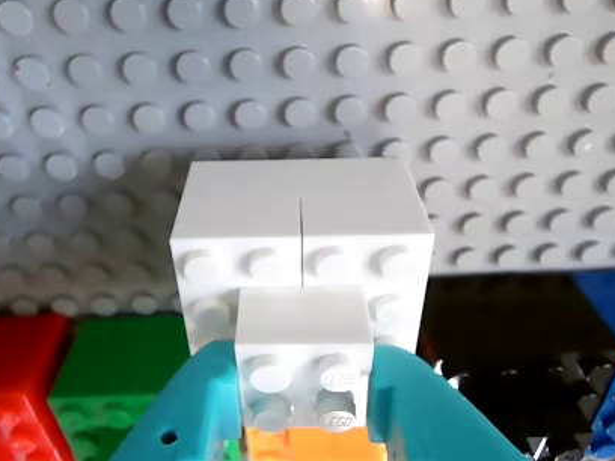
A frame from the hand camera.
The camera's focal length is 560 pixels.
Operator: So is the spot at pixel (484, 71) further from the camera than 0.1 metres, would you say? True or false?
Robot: false
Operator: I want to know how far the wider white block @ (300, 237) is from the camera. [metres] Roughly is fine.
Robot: 0.07 metres
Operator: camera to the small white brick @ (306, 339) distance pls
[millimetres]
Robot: 64 millimetres
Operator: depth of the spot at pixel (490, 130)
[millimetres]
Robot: 93 millimetres
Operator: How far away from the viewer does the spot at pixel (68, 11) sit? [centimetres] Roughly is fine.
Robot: 7 centimetres
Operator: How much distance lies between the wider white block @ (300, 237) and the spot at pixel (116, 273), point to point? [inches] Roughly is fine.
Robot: 2 inches
